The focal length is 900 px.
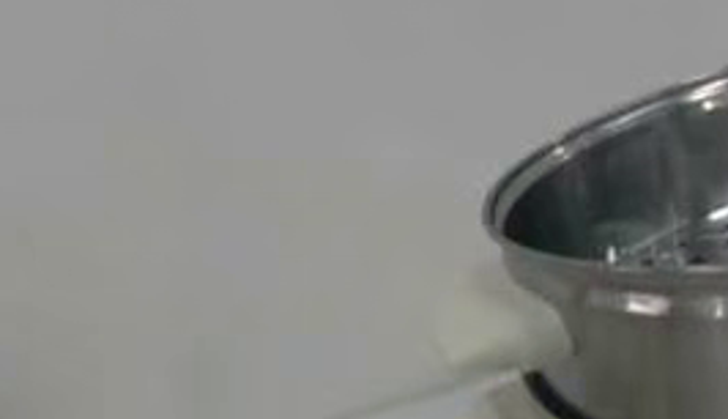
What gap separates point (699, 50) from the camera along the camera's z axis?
67.9 centimetres

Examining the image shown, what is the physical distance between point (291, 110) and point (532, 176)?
0.887ft

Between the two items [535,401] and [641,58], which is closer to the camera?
[535,401]

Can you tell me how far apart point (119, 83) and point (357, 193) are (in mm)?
196

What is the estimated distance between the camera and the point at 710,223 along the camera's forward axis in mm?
476

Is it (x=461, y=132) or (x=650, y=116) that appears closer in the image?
(x=650, y=116)

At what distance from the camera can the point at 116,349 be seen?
0.715m

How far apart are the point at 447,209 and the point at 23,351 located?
362mm

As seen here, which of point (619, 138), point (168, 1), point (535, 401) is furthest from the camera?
point (168, 1)

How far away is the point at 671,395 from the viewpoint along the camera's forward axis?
30.0cm

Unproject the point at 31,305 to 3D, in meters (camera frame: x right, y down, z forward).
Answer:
(-0.269, 0.077, 0.705)

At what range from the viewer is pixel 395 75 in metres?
0.676

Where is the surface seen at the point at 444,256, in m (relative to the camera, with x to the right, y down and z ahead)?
(0.061, 0.037, 0.708)

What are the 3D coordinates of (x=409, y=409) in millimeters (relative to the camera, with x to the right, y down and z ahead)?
(35, 159, 710)

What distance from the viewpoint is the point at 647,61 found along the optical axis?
68.0 centimetres

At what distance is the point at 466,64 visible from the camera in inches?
26.61

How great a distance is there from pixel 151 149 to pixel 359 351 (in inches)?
8.98

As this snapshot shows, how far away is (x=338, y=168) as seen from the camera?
69.0 centimetres

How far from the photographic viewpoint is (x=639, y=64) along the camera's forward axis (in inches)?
26.79

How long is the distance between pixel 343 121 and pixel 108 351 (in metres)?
0.266

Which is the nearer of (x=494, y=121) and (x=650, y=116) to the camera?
(x=650, y=116)

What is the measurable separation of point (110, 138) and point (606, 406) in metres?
0.465

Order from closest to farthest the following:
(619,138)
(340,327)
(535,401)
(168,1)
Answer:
(535,401) < (619,138) < (168,1) < (340,327)
